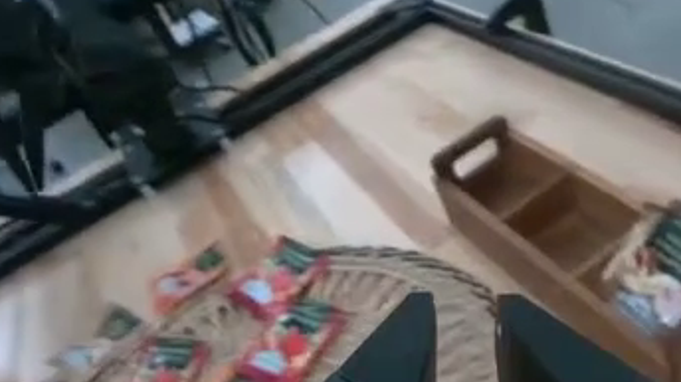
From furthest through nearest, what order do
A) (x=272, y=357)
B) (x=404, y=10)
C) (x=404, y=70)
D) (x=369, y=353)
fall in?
(x=404, y=10)
(x=404, y=70)
(x=272, y=357)
(x=369, y=353)

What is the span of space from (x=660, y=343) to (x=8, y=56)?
1.455ft

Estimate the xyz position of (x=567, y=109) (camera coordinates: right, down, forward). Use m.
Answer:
(0.208, -0.074, 0.573)

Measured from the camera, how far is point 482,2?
2837 millimetres

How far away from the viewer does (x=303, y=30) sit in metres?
3.311

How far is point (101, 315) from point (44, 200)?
210 millimetres

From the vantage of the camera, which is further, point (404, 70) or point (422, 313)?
point (404, 70)

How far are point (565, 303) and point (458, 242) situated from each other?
130 millimetres

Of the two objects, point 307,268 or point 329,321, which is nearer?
point 329,321

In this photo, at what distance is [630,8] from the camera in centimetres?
232.1

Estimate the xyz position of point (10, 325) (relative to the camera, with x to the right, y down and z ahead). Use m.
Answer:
(-0.327, 0.135, 0.674)

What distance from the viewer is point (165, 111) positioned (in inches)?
30.49

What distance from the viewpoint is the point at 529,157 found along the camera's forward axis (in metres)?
0.478

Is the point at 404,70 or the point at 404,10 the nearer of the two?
the point at 404,70

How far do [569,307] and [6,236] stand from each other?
67.7cm

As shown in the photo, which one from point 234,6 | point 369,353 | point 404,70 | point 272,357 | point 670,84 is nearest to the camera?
point 369,353

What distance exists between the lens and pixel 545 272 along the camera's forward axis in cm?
37.8

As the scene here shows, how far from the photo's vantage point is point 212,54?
131.85 inches

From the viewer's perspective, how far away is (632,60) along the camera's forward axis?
6.714ft

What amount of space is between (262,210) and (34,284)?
0.890 feet

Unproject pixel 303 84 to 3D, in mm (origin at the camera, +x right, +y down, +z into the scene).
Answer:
(-43, -132, 812)

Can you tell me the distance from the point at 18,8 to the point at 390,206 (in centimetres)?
31.2

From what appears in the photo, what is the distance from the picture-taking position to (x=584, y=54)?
606 millimetres
